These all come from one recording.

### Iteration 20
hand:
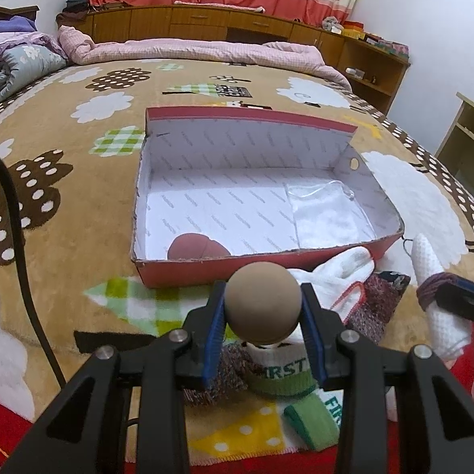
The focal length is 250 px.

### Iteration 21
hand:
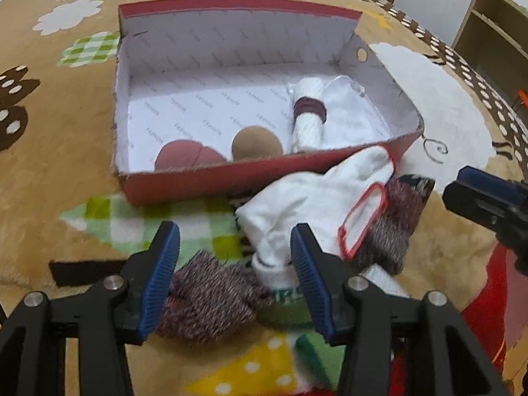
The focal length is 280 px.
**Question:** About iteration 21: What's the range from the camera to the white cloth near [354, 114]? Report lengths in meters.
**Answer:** From the lens, the white cloth near [354, 114] is about 0.284 m away.

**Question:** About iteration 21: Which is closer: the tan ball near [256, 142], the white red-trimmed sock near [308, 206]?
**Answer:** Comparing the tan ball near [256, 142] with the white red-trimmed sock near [308, 206], the nearer to the camera is the white red-trimmed sock.

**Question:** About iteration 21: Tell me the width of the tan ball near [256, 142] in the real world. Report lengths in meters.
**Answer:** The true width of the tan ball near [256, 142] is 0.026 m.

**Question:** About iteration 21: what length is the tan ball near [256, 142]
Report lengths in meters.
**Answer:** A ruler laid along the tan ball near [256, 142] would read about 0.037 m.

